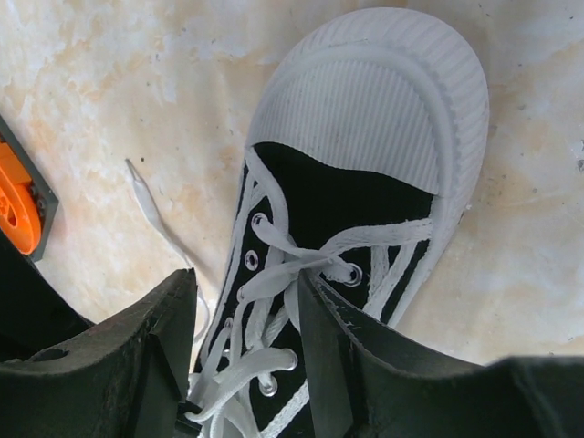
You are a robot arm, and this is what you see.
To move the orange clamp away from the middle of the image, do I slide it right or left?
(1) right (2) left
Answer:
2
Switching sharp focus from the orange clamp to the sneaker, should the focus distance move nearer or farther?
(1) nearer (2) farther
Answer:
1
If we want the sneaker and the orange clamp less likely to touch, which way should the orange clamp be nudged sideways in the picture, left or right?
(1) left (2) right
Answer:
1
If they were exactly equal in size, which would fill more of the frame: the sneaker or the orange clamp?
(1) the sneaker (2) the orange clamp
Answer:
1
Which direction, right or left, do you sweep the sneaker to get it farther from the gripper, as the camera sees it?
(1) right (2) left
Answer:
1
